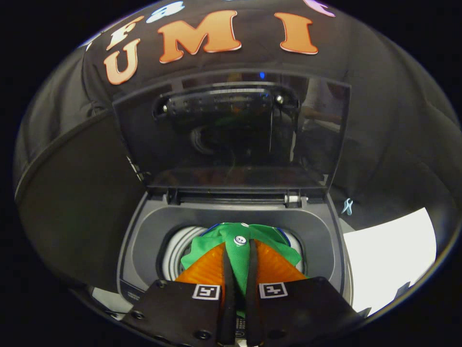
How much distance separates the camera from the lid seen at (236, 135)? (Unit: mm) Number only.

229

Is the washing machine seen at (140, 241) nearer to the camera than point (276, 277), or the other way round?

point (276, 277)

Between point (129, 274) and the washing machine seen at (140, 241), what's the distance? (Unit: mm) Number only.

92

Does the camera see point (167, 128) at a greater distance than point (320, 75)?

nope

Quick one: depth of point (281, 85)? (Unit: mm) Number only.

167

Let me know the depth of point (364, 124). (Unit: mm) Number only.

542

